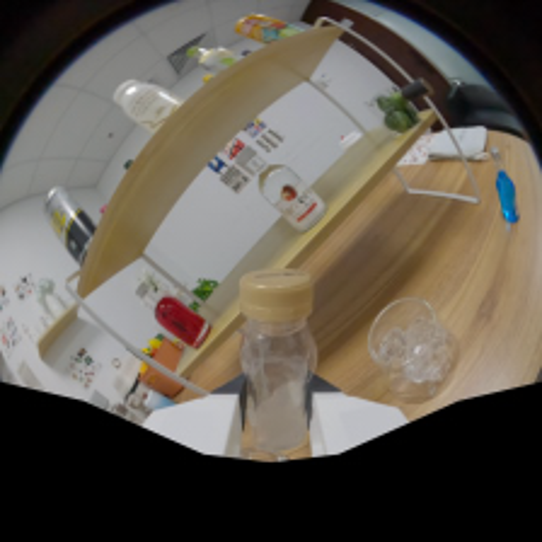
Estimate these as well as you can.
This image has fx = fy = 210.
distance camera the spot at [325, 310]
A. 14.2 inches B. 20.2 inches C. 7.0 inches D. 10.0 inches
A
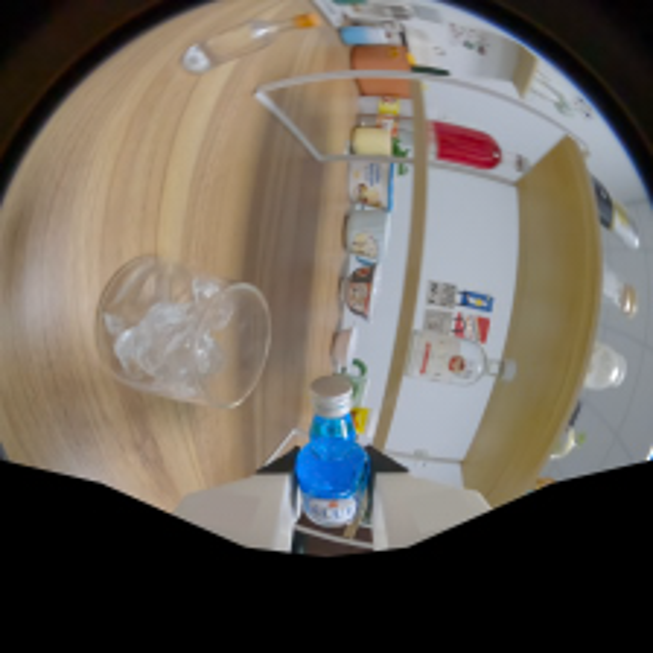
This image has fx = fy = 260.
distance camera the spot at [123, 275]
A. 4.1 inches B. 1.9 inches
A
